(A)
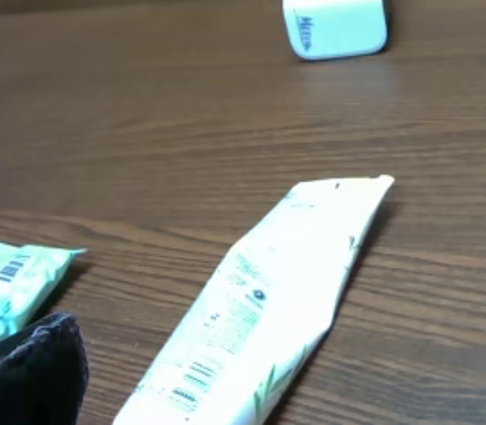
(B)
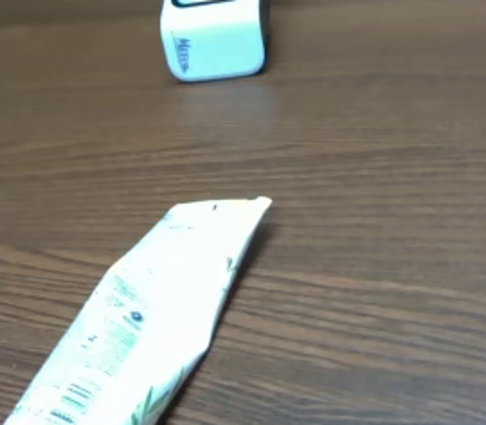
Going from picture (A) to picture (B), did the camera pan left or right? right
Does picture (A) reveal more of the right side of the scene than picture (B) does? no
